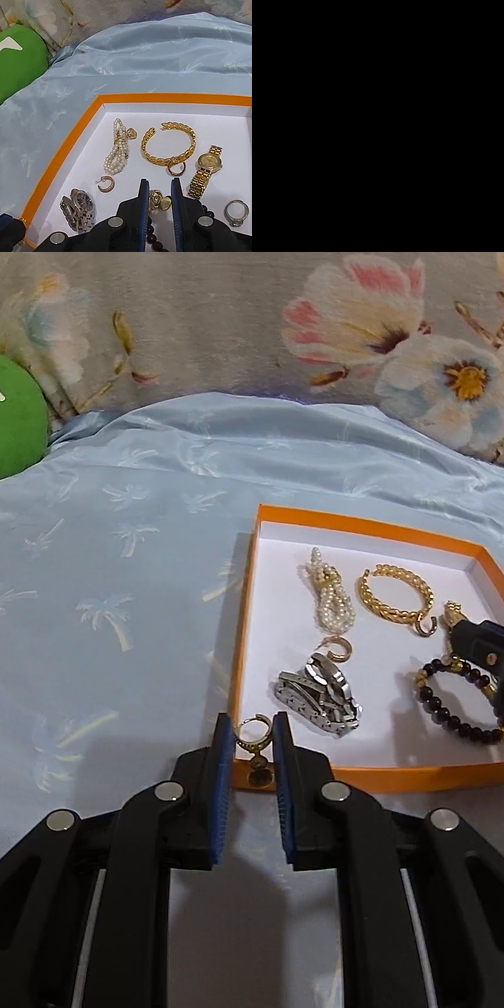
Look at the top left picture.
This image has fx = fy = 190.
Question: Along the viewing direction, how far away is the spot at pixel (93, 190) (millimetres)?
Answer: Roughly 186 millimetres.

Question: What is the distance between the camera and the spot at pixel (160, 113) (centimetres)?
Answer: Roughly 24.5 centimetres.

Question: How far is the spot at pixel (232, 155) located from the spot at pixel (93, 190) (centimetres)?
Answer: Roughly 14.6 centimetres.

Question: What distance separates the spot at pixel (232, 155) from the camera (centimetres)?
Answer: Roughly 16.6 centimetres.

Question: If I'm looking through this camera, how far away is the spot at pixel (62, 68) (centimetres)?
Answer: Roughly 44.9 centimetres.

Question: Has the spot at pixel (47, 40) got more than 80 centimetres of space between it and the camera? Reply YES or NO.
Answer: NO.

